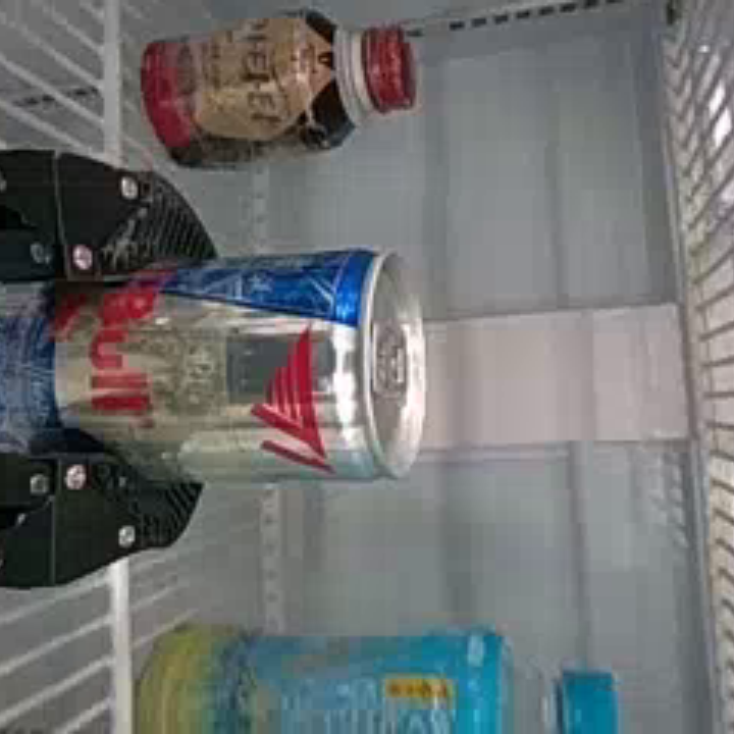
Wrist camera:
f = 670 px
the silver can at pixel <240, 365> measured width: 46 millimetres
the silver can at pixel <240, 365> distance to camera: 132 millimetres
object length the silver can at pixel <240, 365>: 79 millimetres
